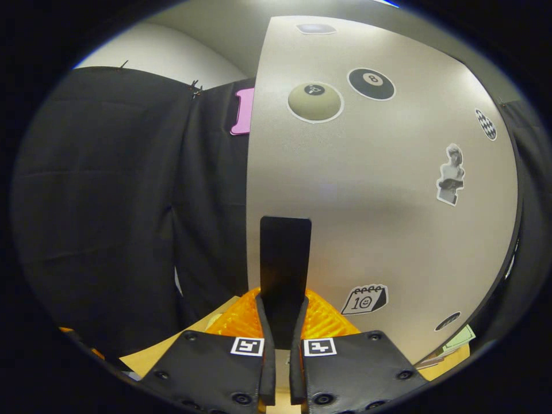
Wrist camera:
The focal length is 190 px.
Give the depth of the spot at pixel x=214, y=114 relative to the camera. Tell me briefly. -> 57.0cm from the camera.
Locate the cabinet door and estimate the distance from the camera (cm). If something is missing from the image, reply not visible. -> x=385, y=195, 12.1cm
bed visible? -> nope
